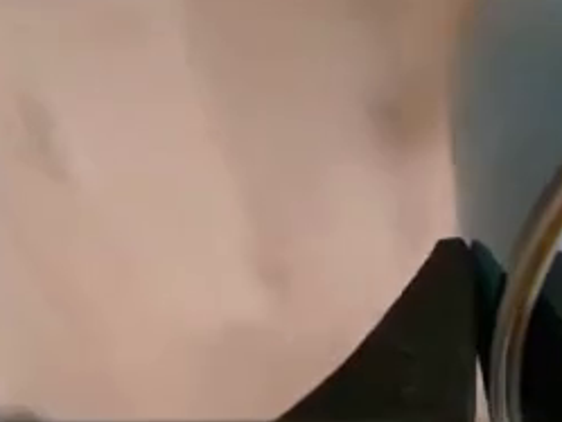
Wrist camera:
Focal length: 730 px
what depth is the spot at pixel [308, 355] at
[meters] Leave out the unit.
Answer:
0.258
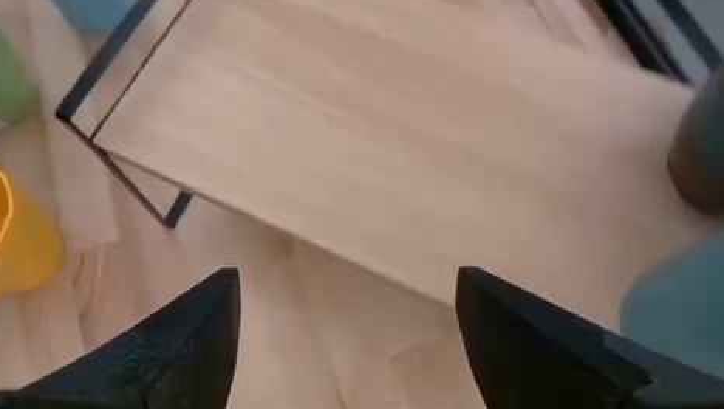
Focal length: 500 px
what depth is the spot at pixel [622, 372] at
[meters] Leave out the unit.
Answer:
0.066
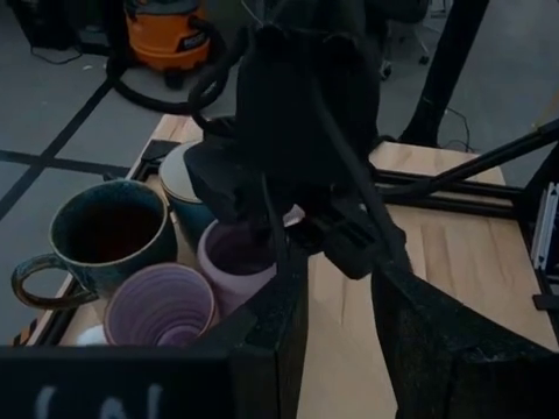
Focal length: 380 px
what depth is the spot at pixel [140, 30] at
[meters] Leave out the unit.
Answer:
2.324
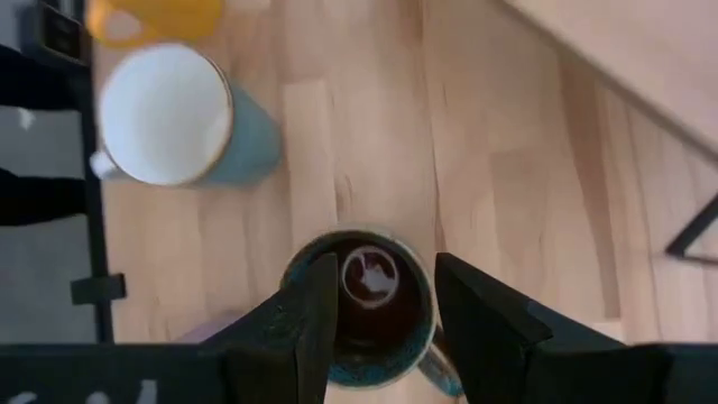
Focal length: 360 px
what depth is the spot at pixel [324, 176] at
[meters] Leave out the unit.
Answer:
0.336
